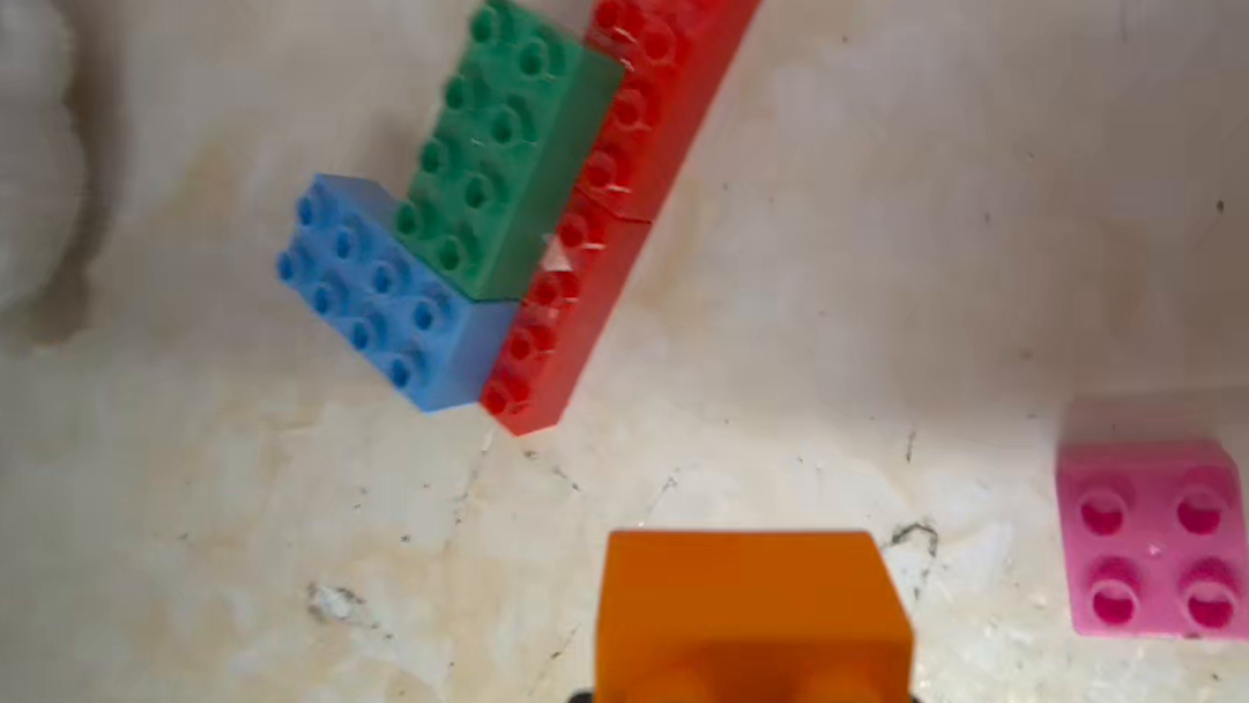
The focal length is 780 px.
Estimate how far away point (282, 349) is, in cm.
28.1
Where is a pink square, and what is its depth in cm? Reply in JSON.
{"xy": [1146, 498], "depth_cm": 15.3}
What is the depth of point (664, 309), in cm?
21.7
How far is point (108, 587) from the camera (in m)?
0.33
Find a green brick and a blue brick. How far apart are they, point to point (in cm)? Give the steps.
Green brick: pixel (530, 89), depth: about 18.6 cm
Blue brick: pixel (369, 286), depth: about 20.5 cm
Offset across the image: about 6.4 cm
Depth offset = 20.5 - 18.6 = 1.9 cm
Total distance = sqrt(offset across the image^2 + depth offset^2) = sqrt(6.4^2 + 1.9^2) = 6.7 cm
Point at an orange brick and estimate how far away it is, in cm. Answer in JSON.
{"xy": [753, 633], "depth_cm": 7.9}
